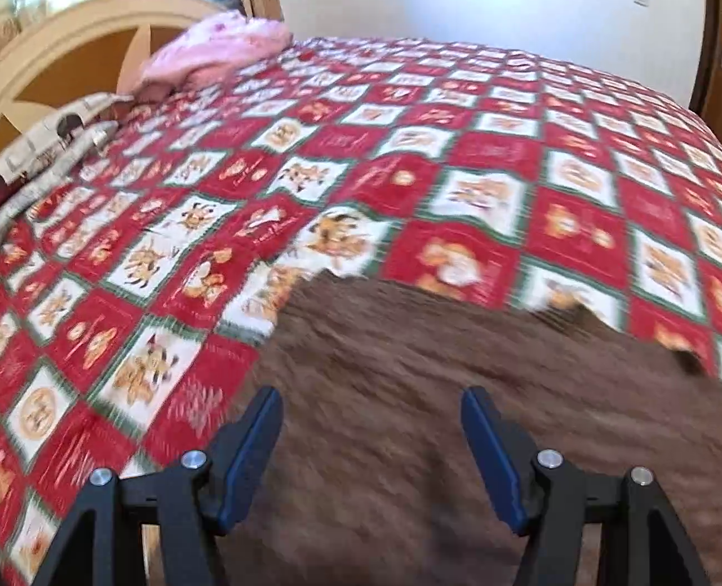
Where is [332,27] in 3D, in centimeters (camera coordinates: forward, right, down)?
(168.3, -19.0, -169.9)

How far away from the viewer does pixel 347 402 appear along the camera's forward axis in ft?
0.552

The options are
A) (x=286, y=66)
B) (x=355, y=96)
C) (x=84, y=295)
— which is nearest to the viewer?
(x=84, y=295)

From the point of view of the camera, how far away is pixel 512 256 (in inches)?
9.25

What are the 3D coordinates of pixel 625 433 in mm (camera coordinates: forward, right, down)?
(126, 137, 72)

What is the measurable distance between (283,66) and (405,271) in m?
0.865

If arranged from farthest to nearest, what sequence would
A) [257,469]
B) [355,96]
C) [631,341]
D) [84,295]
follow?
[355,96] > [84,295] > [631,341] > [257,469]

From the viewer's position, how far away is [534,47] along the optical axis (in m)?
1.360

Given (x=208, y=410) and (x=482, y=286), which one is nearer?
(x=208, y=410)

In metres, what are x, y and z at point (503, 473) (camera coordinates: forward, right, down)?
(0.070, 0.035, 0.044)

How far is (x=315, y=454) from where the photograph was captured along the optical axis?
151 mm

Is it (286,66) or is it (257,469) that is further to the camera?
(286,66)

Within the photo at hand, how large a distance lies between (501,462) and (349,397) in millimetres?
107

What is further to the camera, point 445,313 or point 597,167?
point 597,167

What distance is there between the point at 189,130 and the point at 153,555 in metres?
0.634

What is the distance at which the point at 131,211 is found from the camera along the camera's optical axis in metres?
0.364

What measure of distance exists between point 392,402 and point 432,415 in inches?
0.84

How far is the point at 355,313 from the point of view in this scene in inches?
8.19

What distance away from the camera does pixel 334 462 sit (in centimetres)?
14.6

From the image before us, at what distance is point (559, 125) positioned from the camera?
1.248 ft

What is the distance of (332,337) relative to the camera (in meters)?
0.199

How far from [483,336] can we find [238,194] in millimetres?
307

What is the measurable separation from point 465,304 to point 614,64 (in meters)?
2.134
